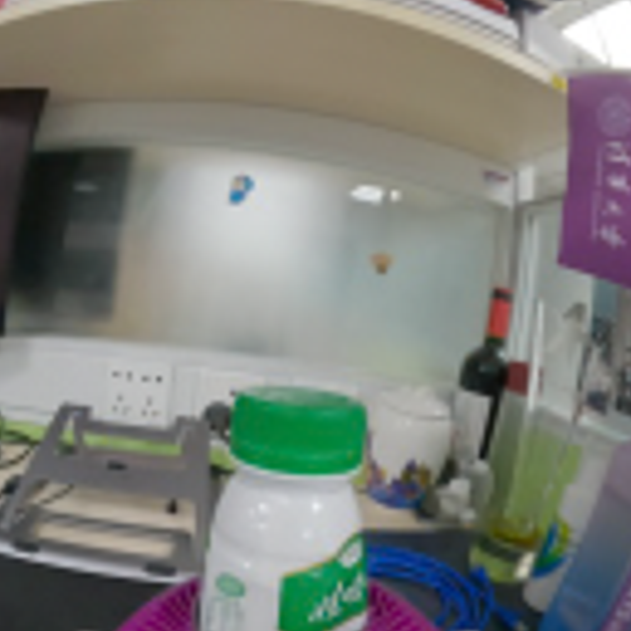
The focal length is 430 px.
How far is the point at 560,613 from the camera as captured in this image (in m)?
0.202

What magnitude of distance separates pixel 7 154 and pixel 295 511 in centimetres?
54.7

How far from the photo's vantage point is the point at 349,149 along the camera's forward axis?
0.565 metres

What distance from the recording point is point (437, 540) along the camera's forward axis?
15.02 inches

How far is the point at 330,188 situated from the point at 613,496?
0.482 meters

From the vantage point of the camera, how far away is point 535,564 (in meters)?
0.282

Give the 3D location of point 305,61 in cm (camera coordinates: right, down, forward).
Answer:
(-0.2, -30.3, 43.4)

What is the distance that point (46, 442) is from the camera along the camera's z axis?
0.365 metres

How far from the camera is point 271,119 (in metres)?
0.548

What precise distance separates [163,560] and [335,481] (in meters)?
0.274

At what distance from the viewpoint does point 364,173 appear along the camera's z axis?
0.567 m

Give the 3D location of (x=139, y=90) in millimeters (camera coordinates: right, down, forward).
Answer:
(-224, -324, 490)

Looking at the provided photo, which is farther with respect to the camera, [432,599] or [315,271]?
[315,271]

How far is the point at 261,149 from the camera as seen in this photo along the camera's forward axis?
1.785ft

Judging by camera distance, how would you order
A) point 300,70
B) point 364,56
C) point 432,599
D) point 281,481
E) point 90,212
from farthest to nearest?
point 90,212 > point 300,70 > point 364,56 > point 432,599 > point 281,481

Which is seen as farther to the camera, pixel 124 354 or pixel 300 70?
pixel 124 354

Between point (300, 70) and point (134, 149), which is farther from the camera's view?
point (134, 149)

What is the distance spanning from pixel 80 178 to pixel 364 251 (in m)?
0.396

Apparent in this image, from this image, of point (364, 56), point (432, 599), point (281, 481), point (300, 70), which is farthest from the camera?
point (300, 70)

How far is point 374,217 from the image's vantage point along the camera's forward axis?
568 millimetres

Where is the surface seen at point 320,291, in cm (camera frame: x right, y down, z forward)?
(0.7, -3.2, 55.4)

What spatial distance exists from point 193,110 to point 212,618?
1.944 feet

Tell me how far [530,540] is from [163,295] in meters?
0.501
